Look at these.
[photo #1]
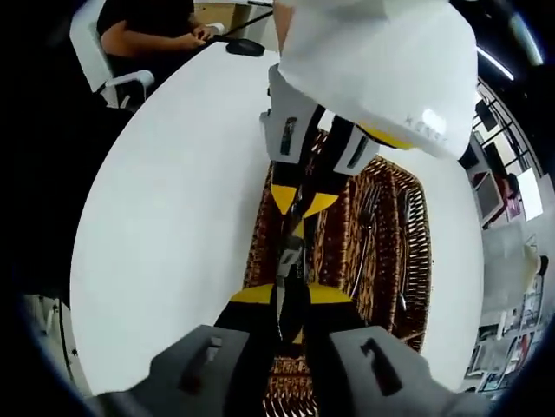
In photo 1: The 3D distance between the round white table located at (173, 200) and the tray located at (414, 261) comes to 0.350 m.
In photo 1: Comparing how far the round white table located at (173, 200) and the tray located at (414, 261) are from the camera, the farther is the tray.
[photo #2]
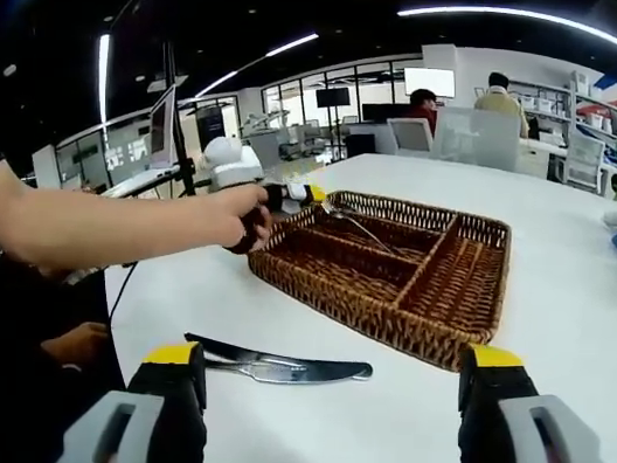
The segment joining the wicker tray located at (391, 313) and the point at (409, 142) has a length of 1.893 m.
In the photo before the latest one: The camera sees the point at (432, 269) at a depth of 0.267 m.
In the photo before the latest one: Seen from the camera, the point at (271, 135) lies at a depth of 0.113 m.
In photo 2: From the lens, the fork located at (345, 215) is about 0.427 m away.
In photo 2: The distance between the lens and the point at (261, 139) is 4.746 m.
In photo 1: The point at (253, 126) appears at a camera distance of 0.255 m.
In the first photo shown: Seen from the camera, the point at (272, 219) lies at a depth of 0.188 m.
